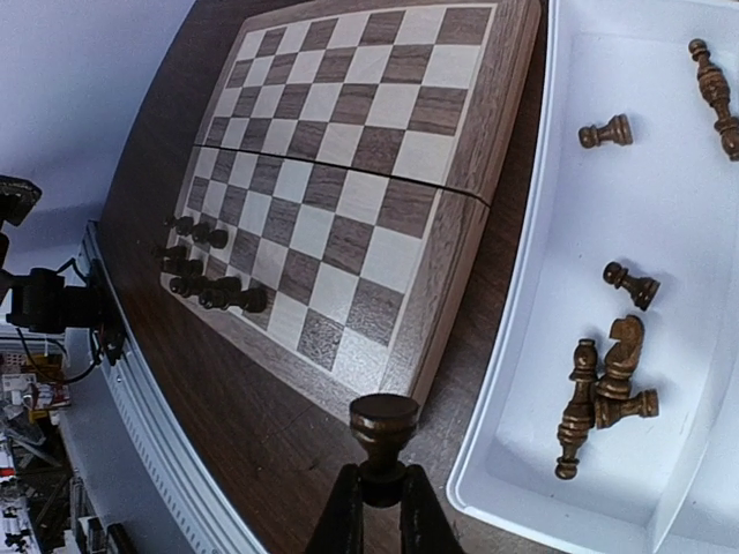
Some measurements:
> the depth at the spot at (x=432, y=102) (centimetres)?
20.5 centimetres
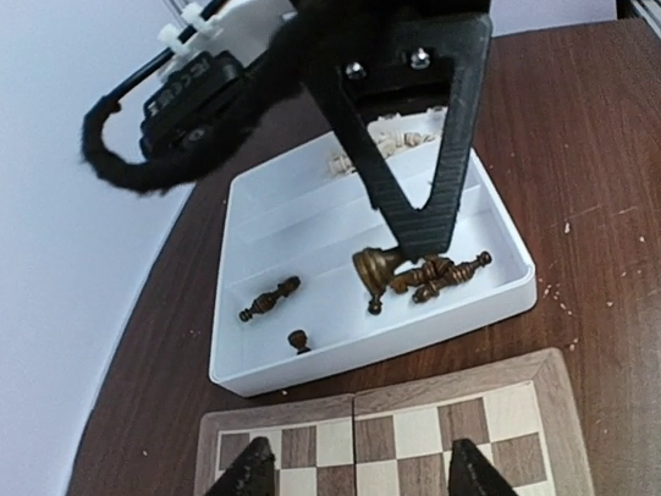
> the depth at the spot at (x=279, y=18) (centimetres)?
14.4 centimetres
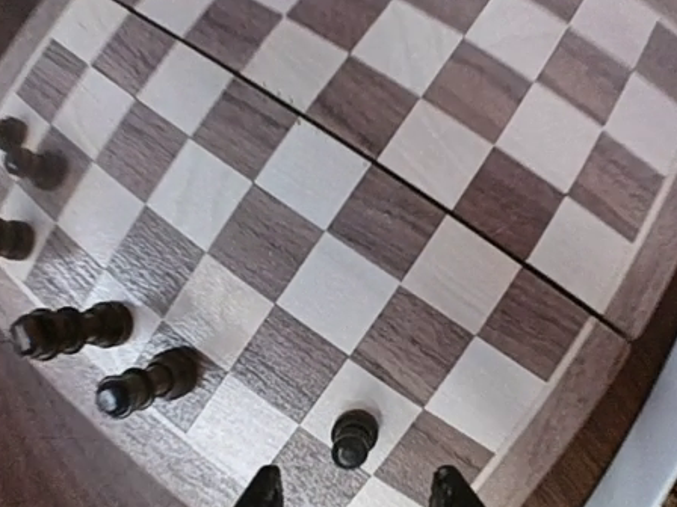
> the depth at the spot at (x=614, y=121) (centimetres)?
16.4 centimetres
